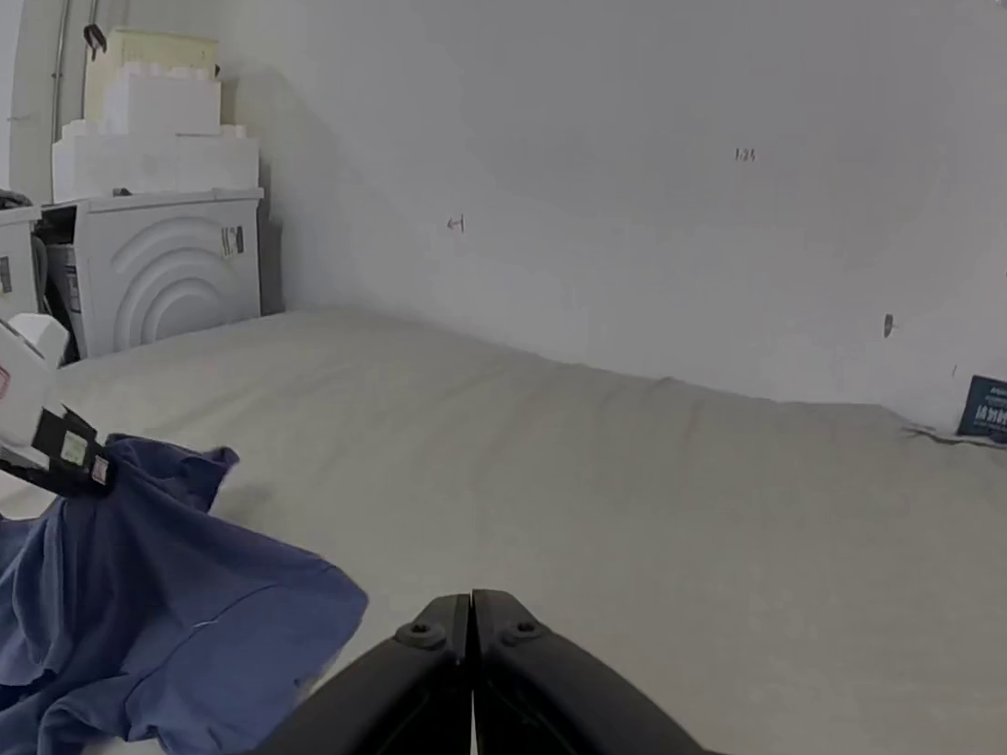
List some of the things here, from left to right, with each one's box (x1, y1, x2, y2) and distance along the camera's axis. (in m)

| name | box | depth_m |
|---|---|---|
| white washing machine | [47, 189, 261, 358] | 1.030 |
| white foam block | [52, 134, 260, 201] | 0.949 |
| white foam block | [103, 65, 220, 137] | 0.982 |

